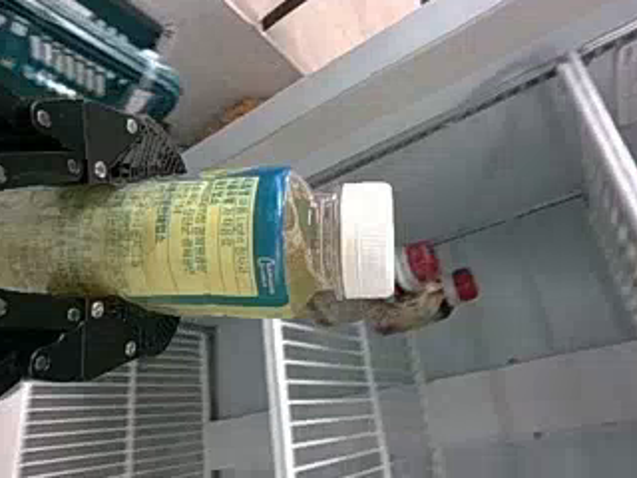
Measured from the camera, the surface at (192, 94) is 1253 mm away.
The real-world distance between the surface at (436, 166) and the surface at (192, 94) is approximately 998 mm.
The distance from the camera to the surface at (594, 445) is 509 mm.
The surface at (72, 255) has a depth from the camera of 146 mm.
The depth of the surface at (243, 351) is 854 mm.
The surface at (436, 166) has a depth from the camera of 456 mm.
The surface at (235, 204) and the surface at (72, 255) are 59 mm apart.
